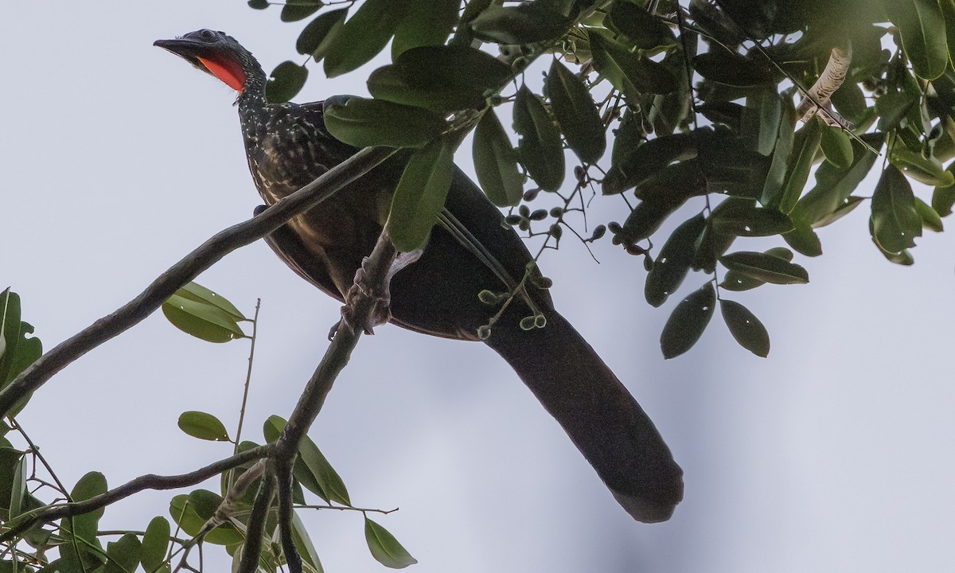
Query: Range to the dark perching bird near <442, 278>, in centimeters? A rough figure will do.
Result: 109 centimeters
